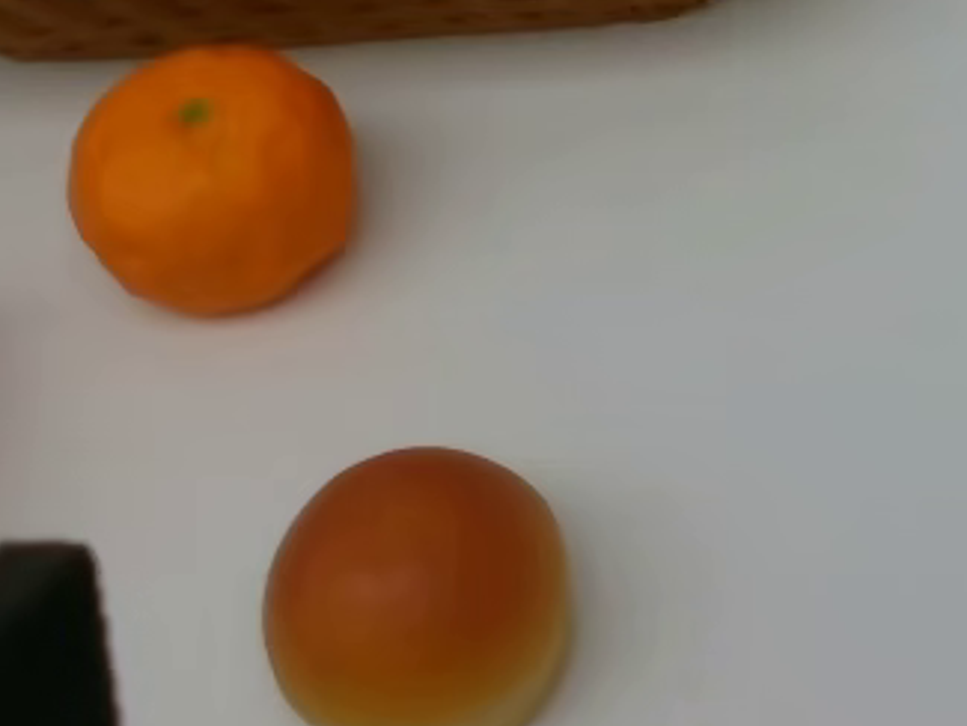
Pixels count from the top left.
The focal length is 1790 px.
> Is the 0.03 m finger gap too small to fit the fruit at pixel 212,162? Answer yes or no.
Yes
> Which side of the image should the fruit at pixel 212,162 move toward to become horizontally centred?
Right
